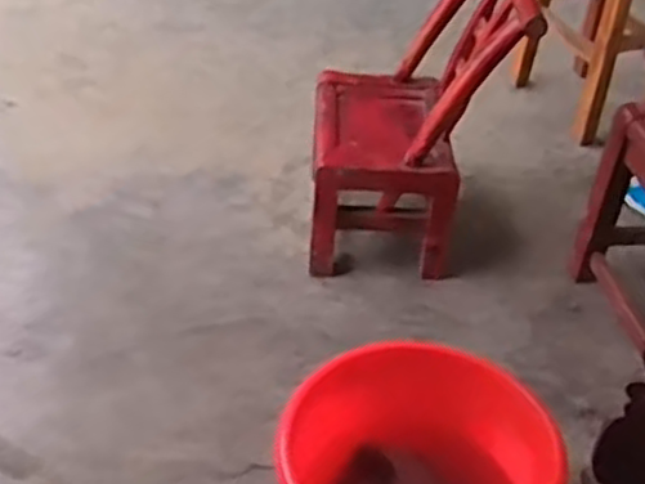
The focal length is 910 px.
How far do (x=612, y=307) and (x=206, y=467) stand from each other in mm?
670

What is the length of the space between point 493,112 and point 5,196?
1051 millimetres

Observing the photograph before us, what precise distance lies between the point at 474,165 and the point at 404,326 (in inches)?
19.30

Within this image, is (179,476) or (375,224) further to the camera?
(375,224)

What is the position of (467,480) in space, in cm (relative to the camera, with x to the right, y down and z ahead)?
(17.1, 27.9, 106.7)

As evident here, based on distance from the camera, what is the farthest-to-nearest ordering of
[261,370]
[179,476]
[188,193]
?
[188,193]
[261,370]
[179,476]

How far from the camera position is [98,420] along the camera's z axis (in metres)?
1.37

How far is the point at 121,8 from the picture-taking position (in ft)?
7.38

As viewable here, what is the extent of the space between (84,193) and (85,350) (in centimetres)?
44.1

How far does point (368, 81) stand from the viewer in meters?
1.63

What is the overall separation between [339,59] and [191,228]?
1.920 feet

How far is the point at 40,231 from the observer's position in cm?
170.1

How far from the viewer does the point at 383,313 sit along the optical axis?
149.4 cm

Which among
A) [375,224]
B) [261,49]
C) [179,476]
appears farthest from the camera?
[261,49]

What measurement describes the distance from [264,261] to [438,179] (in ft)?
1.18

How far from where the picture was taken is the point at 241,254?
64.02 inches

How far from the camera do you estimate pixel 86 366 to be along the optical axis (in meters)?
1.41

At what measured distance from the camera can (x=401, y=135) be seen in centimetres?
149.1

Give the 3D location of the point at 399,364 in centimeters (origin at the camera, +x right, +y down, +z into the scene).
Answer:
(8.9, 14.0, 104.5)

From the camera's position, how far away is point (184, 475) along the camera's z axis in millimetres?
1288

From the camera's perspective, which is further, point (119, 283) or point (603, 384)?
point (119, 283)

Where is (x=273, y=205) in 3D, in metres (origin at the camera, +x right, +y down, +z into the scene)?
(-0.091, -0.070, 1.756)

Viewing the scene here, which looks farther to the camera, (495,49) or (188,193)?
(188,193)
